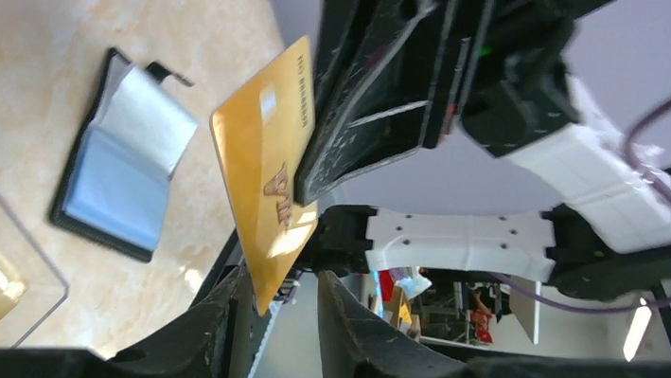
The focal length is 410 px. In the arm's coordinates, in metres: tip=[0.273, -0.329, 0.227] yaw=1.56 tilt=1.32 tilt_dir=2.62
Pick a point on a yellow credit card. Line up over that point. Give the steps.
Yellow credit card: pixel (262, 122)
Spot straight below the gripper: (0, 280)
Error right in the image ≈ -0.032 m (measured parallel to the ground, though from here the point appears right of the landing spot)
Error up in the image ≈ 0.047 m
Image right, in the arm's axes = (cos(yaw), sin(yaw)) = (cos(1.56), sin(1.56)) = (0.011, 1.000)
Image up, in the arm's axes = (-sin(yaw), cos(yaw)) = (-1.000, 0.011)
Move = error right × image right + error up × image up = -0.032 × (0.011, 1.000) + 0.047 × (-1.000, 0.011) = (-0.047, -0.031) m
Goal = tip + move = (0.273, -0.329) + (-0.047, -0.031) = (0.226, -0.360) m
Length of the move = √((-0.047)² + (-0.031)²) = 0.056 m
Lined up already (within 0.02 m)? 0.056 ≥ 0.02, so no
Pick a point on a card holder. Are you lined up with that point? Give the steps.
Card holder: pixel (137, 130)
Spot straight below the gripper: (0, 280)
Error right in the image ≈ 0.111 m
Error up in the image ≈ 0.130 m
Image right, in the arm's axes = (cos(yaw), sin(yaw)) = (cos(1.56), sin(1.56)) = (0.011, 1.000)
Image up, in the arm's axes = (-sin(yaw), cos(yaw)) = (-1.000, 0.011)
Move = error right × image right + error up × image up = 0.111 × (0.011, 1.000) + 0.130 × (-1.000, 0.011) = (-0.129, 0.112) m
Goal = tip + move = (0.273, -0.329) + (-0.129, 0.112) = (0.144, -0.217) m
Length of the move = √((-0.129)² + 0.112²) = 0.171 m
Lined up (within 0.02 m)? 0.171 ≥ 0.02, so no
